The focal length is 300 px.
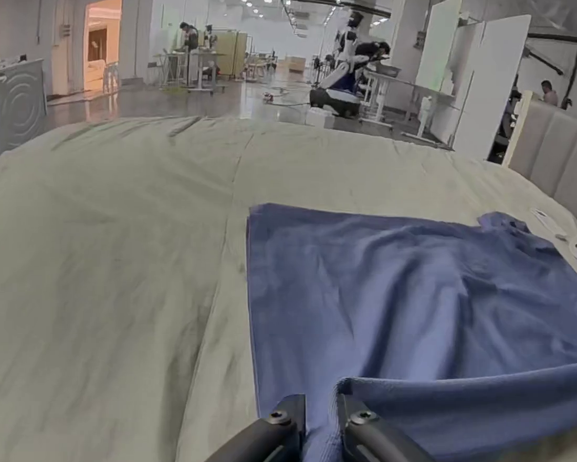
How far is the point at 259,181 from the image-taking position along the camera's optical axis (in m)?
0.56

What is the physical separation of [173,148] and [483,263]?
2.259 ft

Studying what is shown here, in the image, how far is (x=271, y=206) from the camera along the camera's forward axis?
45.7cm

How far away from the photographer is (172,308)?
27.6cm

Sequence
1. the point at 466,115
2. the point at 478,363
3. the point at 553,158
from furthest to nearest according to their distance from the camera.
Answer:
the point at 466,115
the point at 553,158
the point at 478,363

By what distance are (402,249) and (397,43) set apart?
5.97 metres

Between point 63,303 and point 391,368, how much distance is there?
1.115 feet

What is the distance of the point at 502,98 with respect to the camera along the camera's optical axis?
7.188ft

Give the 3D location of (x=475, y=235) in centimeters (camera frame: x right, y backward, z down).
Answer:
(31.8, -44.4, 0.1)

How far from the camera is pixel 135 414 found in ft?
0.59

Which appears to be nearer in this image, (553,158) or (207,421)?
(207,421)

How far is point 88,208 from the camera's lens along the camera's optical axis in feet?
1.39

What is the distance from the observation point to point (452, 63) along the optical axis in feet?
10.77

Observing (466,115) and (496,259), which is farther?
(466,115)

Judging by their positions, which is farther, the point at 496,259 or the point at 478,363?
the point at 496,259

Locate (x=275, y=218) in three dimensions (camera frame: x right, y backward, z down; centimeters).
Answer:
(-1.9, -42.4, -1.8)

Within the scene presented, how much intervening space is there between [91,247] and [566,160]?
4.412 ft

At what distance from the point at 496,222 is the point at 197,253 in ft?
1.75

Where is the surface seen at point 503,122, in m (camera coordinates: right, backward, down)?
(1.999, -2.256, -1.118)

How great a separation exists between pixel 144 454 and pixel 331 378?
0.16 m

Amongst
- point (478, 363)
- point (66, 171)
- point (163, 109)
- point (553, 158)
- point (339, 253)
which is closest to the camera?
point (478, 363)

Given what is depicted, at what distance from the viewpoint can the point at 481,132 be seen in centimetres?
258.1

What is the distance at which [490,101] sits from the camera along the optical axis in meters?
2.40
